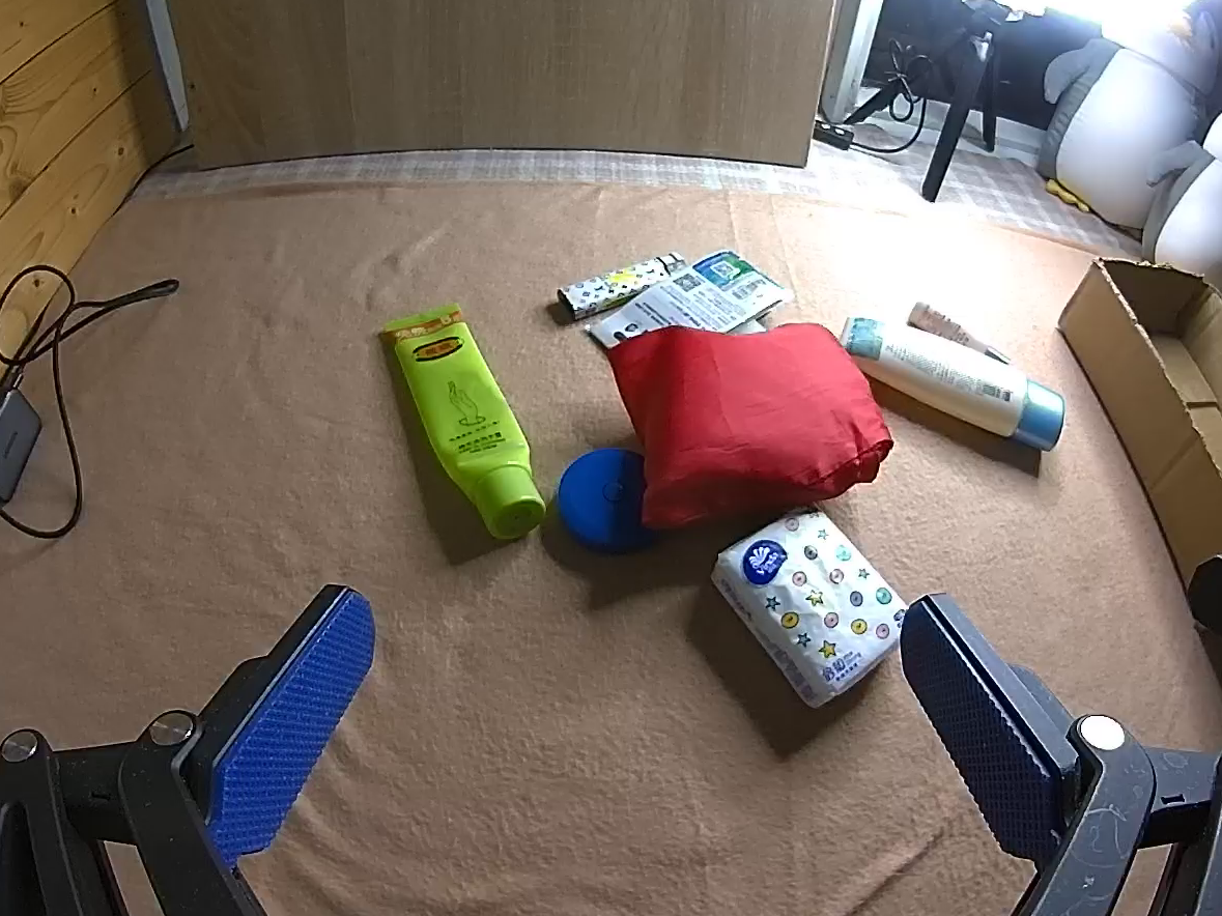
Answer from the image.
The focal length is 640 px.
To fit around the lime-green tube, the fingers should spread 1.7 inches.
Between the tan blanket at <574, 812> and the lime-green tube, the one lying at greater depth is the lime-green tube.
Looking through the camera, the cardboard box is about 15.8 inches away.
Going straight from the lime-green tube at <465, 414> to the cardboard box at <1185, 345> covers 22.5 inches.
